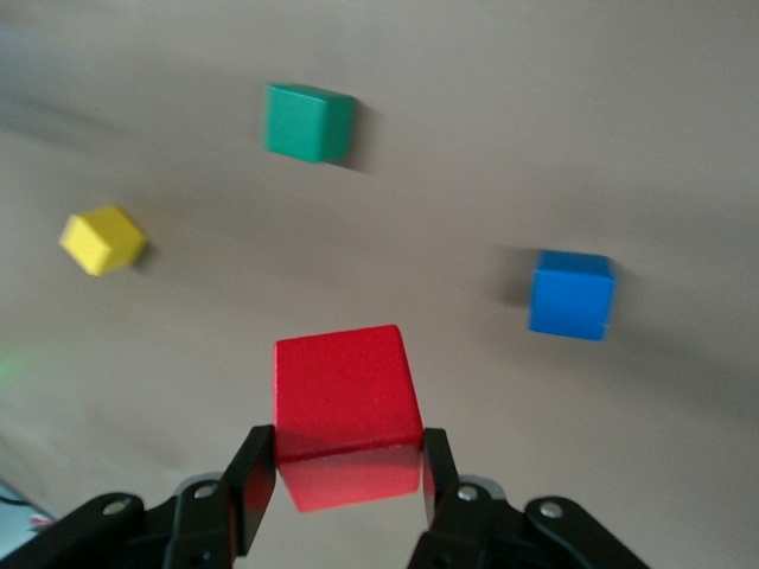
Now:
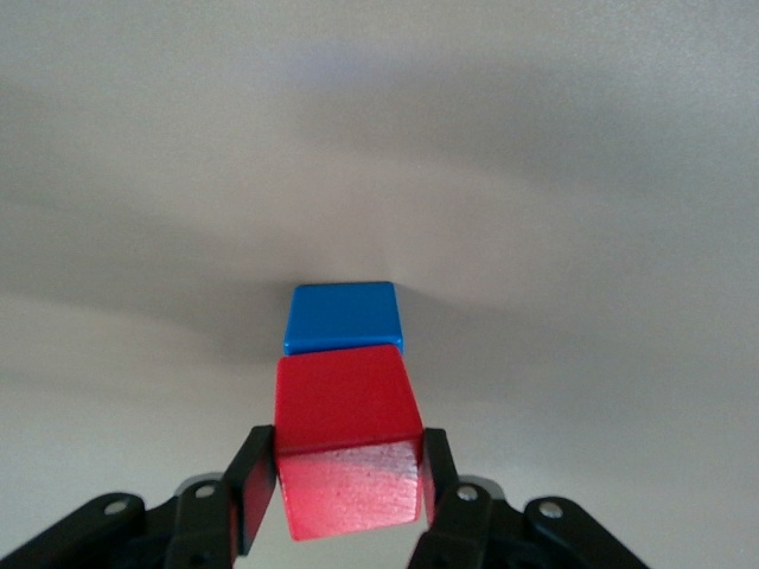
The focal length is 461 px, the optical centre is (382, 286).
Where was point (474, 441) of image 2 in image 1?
[655, 400]
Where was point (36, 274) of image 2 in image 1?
[392, 223]
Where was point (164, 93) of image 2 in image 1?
[496, 125]
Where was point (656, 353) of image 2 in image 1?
out of view
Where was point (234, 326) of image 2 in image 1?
[495, 272]
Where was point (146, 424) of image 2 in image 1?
[417, 335]
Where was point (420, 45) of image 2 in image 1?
[655, 103]
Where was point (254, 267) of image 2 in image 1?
[519, 232]
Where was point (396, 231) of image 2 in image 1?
[620, 218]
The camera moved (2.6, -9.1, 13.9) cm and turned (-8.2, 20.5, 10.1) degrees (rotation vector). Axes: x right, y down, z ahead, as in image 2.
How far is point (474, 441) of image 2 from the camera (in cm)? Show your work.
Same point in image 1: (655, 400)
Lens distortion: small
Without the rotation = (655, 400) rotated by (8.2, -20.5, -10.1) degrees = (470, 293)
Shift in y = 293 − 441 = -148 px
Pixels from centre = 293 − 286 = 7 px
Depth = (focal length × move down − pixels from centre × move ahead) ÷ shift = (461 × (-9.1) − 7 × 13.9) ÷ (-148) = (-4195.1 − 97.3) ÷ (-148) = -4292.4 ÷ (-148) = 29.0 cm
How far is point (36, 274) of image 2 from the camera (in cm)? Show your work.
Same point in image 1: (392, 223)
Lens distortion: small
Without the rotation = (392, 223) rotated by (8.2, -20.5, -10.1) degrees = (200, 162)
Shift in x = 200 − 36 = 164 px
Pixels from centre = 200 − 382 = -182 px
Depth = (focal length × move right − pixels from centre × move ahead) ÷ shift = (461 × 2.6 − (-182) × 13.9) ÷ 164 = (1198.6 − (-2529.8)) ÷ 164 = 3728.4 ÷ 164 = 22.7 cm
